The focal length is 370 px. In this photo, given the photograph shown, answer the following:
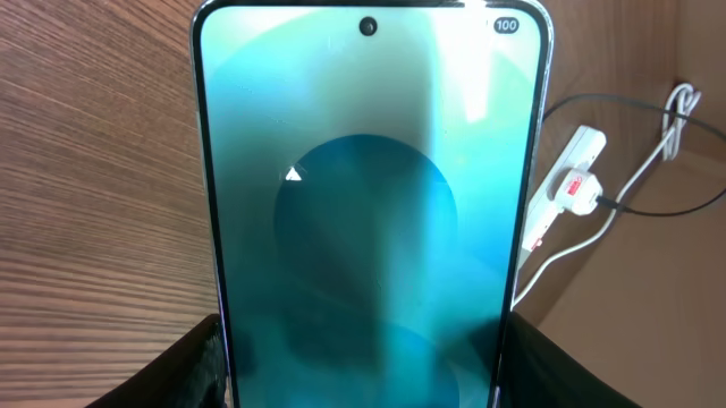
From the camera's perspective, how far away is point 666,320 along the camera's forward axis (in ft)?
2.256

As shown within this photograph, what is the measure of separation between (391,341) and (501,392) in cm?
2.8

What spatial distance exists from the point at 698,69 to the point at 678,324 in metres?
0.452

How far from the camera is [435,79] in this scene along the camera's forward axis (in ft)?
0.238

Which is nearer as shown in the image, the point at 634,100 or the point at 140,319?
the point at 140,319

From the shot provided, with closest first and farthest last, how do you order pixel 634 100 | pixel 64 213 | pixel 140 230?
1. pixel 64 213
2. pixel 140 230
3. pixel 634 100

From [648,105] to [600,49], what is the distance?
9.73 inches

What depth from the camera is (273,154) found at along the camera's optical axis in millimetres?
76

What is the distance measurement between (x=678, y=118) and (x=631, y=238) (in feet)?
0.841

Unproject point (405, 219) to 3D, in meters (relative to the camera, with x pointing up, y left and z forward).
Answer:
(-0.003, -0.009, 0.081)

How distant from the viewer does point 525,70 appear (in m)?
0.072

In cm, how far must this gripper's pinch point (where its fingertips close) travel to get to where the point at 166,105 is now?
15.4

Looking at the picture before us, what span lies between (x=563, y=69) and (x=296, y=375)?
0.405 m

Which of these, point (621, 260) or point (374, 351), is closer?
point (374, 351)

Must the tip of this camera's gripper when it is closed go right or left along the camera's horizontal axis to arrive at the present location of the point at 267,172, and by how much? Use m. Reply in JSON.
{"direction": "left", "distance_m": 0.019}

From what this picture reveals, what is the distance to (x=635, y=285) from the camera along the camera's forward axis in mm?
734

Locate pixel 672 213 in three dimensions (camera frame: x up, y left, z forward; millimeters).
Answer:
(-18, -619, 730)

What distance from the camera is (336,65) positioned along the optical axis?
72 mm

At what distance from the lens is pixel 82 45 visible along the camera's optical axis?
0.153 metres

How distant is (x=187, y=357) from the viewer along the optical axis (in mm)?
70

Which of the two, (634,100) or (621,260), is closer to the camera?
(634,100)

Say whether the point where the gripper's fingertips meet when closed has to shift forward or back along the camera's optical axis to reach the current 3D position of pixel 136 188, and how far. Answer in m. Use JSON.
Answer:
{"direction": "forward", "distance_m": 0.096}

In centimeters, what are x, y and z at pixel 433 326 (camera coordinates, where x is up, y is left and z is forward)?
(-2.9, -1.7, 8.8)

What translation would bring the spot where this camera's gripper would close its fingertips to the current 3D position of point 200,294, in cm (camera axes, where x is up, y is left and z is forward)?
(-2.6, 10.9, 15.1)

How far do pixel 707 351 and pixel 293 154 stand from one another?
880 millimetres

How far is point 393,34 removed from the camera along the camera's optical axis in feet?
0.230

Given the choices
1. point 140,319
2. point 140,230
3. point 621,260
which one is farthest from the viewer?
point 621,260
